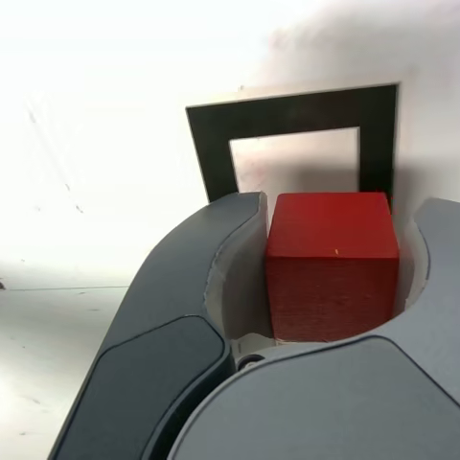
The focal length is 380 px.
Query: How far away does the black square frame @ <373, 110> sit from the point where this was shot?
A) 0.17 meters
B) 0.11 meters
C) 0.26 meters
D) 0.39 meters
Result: A)
